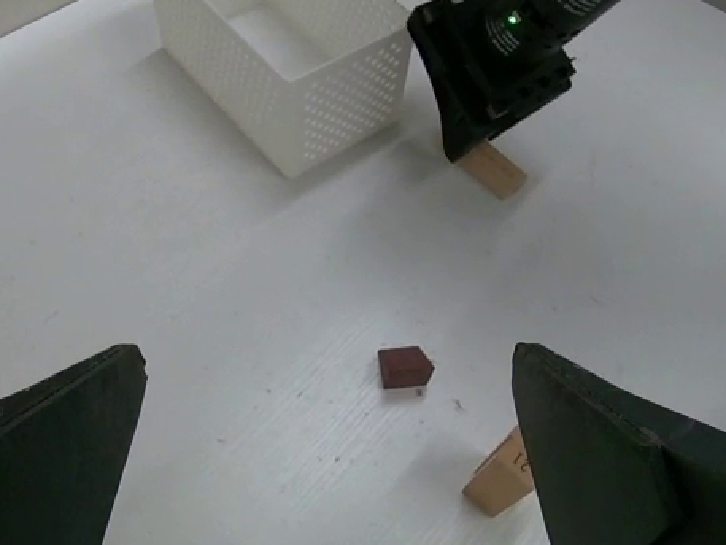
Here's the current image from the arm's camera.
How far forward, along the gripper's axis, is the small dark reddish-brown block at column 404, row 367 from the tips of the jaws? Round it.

0.13 meters.

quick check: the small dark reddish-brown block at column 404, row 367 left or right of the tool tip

Right.

